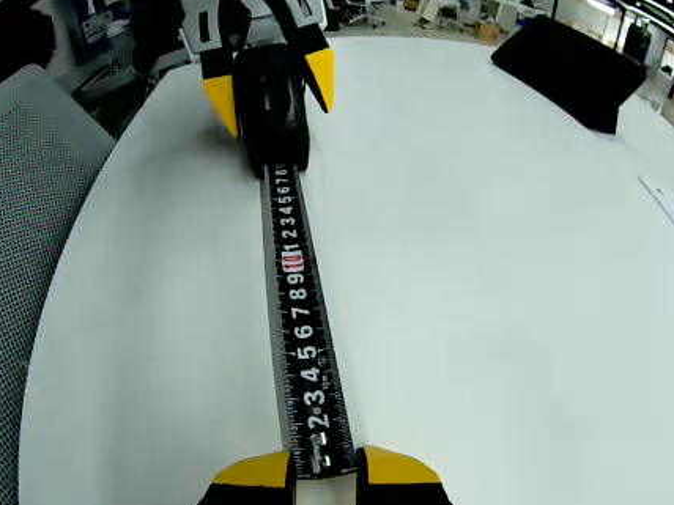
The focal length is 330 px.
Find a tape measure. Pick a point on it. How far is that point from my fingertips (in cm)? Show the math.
Where the fingertips would meet: at (336, 437), depth ≈ 12.5 cm
Tape measure: at (320, 441), depth ≈ 11.2 cm
Ahead = object depth - fingertip depth = 11.2 - 12.5 = -1.3 cm
Right of the fingertips ≈ -0.6 cm
Down from the fingertips ≈ -0.5 cm
Distance = √(ahead² + right² + down²) = √((-1.3)² + (-0.6)² + (-0.5)²) = 1.5 cm
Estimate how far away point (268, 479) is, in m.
0.082
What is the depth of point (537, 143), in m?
0.251
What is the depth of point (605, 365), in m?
0.128
